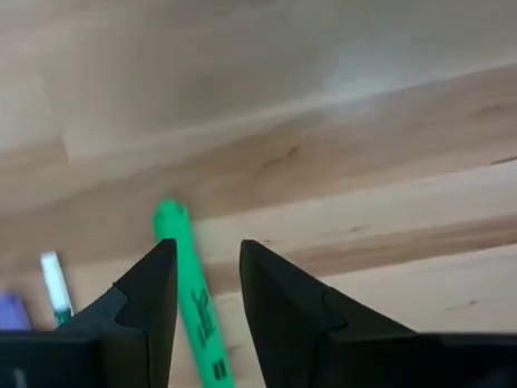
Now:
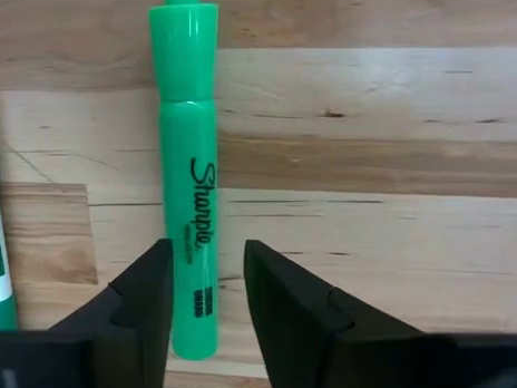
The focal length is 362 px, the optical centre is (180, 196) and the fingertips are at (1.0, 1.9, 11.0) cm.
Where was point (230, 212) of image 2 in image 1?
[223, 308]
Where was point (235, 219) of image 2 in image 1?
[228, 309]
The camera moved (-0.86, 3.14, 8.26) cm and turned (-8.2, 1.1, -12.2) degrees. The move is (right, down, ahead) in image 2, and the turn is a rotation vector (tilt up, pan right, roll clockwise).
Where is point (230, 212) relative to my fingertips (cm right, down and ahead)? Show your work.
Match in image 1: (223, 308)
Lens distortion: small
With the camera's turn undone = (223, 308) rotated by (8.2, -1.1, 12.2) degrees = (196, 259)
Parallax in y = 259 - 212 = 47 px
Pixels from centre = 259 - 196 = 63 px
Depth = (focal length * move down - pixels from centre * move ahead) / parallax = (362 * 3.14 - 63 * 8.26) / 47 = (1136.68 - 520.38) / 47 = 616.3 / 47 = 13.1 cm
Right of the camera = (x - centre x) * depth / focal length = (230 - 180) * 13.1 / 362 = 1.8 cm
Down from the camera = (y - centre y) * depth / focal length = (212 - 196) * 13.1 / 362 = 0.6 cm
Offset = (right, down, depth) - fingertips = (1.8, 0.6, 13.1) - (1.0, 1.9, 11.0) = (0.8, -1.3, 2.1) cm
Between the fingers? no
